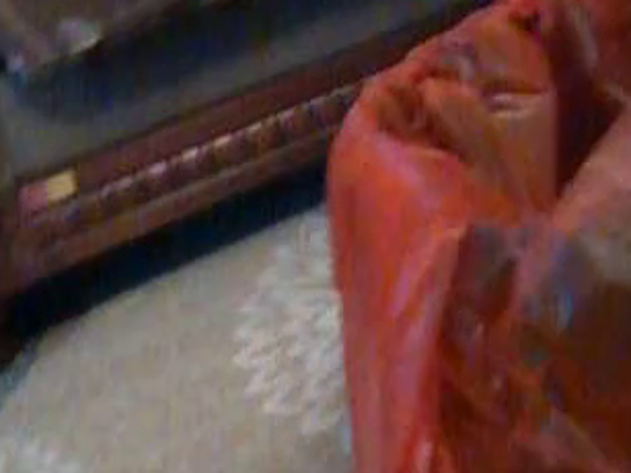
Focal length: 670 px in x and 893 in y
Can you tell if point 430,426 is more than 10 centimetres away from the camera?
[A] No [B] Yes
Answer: [B]
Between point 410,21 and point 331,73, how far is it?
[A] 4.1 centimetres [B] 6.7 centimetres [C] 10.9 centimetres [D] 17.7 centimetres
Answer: [C]
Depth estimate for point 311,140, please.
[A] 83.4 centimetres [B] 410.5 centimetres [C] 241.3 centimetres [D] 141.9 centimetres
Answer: [A]
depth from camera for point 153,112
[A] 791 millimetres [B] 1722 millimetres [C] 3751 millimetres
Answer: [A]
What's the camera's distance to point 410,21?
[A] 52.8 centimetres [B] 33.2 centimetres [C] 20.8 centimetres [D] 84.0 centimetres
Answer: [D]
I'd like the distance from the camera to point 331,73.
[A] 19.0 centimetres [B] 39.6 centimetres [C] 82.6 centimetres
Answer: [C]
